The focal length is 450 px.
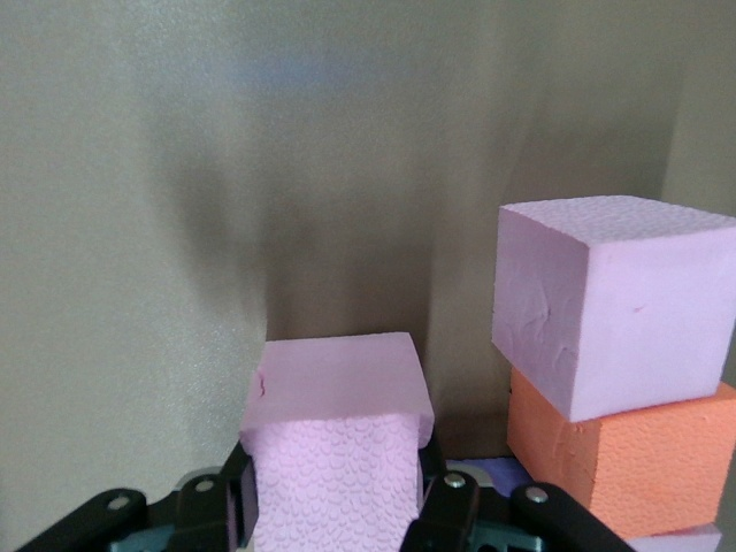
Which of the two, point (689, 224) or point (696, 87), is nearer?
point (689, 224)

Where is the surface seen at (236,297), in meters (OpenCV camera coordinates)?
(-0.053, 0.008, 0.174)

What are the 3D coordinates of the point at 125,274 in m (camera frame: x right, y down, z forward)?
(-0.090, -0.001, 0.163)

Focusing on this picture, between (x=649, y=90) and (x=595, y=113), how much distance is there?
0.080 feet

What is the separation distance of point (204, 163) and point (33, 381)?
0.355 feet

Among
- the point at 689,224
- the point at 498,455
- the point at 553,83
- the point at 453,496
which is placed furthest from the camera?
the point at 498,455

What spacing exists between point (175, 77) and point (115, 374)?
0.376 feet

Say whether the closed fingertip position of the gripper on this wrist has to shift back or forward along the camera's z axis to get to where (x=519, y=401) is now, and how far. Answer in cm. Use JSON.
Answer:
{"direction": "forward", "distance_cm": 4.0}

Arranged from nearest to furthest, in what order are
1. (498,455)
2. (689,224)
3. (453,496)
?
(453,496), (689,224), (498,455)

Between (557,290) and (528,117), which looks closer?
(557,290)

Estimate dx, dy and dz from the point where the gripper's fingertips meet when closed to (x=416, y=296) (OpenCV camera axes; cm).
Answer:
(3.0, -5.2, 2.4)

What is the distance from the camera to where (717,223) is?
141 millimetres

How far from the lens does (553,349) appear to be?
0.503ft

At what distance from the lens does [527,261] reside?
0.165 m

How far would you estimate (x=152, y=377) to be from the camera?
0.178 metres

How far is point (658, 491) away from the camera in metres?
0.164

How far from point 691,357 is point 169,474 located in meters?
0.211

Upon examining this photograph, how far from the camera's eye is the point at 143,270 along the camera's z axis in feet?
0.539

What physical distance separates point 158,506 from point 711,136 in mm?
246

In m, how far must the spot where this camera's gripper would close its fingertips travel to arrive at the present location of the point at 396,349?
0.039

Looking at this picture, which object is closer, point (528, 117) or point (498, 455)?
point (528, 117)

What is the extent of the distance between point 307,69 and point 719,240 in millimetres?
144

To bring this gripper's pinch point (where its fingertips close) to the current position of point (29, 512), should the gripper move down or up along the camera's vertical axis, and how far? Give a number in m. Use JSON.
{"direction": "down", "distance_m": 0.040}

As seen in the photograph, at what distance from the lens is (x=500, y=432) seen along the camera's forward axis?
0.726 feet

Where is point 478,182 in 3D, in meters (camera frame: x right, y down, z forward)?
(0.043, -0.038, 0.177)

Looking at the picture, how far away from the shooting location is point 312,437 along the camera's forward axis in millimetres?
127

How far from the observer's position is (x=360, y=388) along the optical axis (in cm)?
14.2
